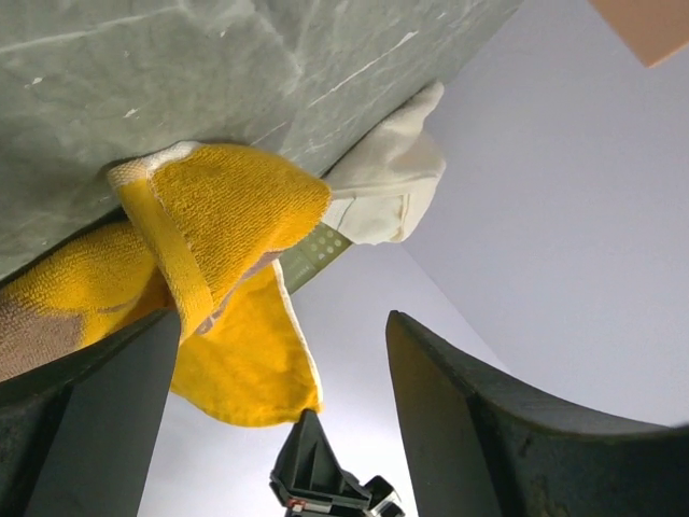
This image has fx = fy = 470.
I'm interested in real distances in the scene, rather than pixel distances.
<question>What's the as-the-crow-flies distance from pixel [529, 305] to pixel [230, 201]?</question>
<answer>77.4 cm</answer>
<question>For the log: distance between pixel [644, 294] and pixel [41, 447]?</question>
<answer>75.5 cm</answer>
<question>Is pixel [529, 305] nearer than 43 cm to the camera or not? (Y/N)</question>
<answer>N</answer>
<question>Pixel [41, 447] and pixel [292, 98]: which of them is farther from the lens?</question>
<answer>pixel [292, 98]</answer>
